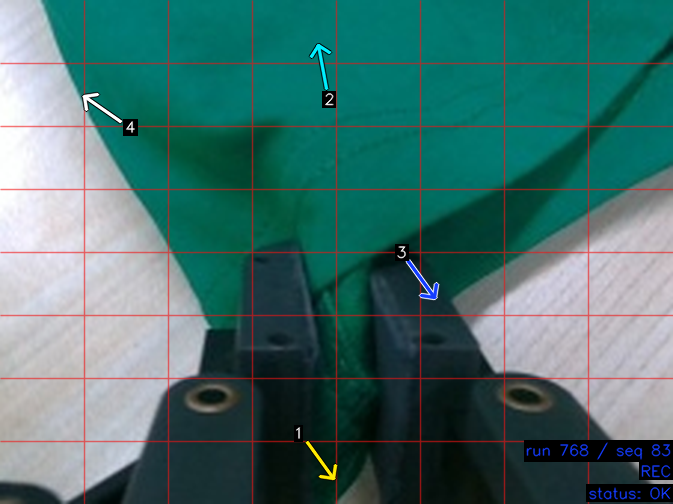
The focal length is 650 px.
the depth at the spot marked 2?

It's about 15.0 centimeters away.

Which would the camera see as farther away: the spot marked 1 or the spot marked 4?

Farther: the spot marked 4

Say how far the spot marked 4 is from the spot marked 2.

Just about 5.7 centimeters.

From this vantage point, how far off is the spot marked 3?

The depth is 8.8 centimeters.

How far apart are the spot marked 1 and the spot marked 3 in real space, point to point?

Around 2.8 centimeters, point to point.

